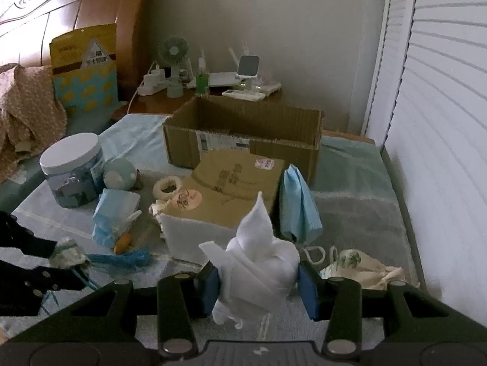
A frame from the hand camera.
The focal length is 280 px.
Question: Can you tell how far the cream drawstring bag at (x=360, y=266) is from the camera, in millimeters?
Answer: The camera is 235 millimeters from the cream drawstring bag at (x=360, y=266).

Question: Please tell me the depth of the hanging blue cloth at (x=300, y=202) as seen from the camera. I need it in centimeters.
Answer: 28.8 centimeters or so.

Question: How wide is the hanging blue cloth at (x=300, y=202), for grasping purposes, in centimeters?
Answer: 3.7 centimeters

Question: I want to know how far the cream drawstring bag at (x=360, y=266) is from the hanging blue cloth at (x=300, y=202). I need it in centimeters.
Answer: About 9.2 centimeters.

